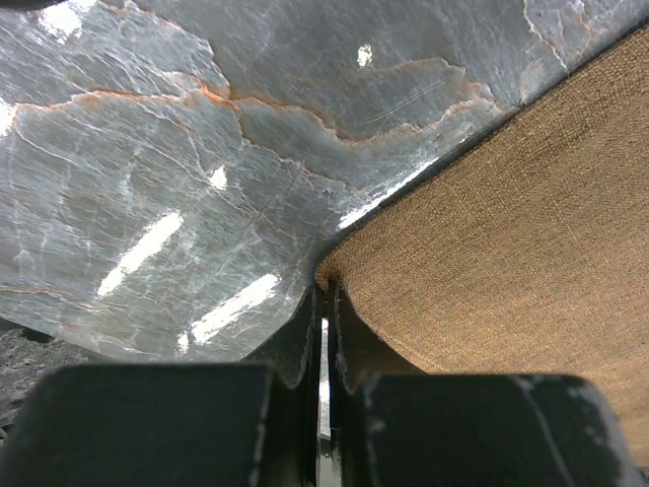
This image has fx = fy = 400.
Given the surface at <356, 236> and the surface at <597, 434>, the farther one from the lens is the surface at <356, 236>.
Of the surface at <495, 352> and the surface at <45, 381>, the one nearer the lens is the surface at <45, 381>.
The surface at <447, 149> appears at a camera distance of 11.6cm.
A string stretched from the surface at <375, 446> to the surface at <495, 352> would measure 19.5cm.
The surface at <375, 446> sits 3.0cm from the camera.
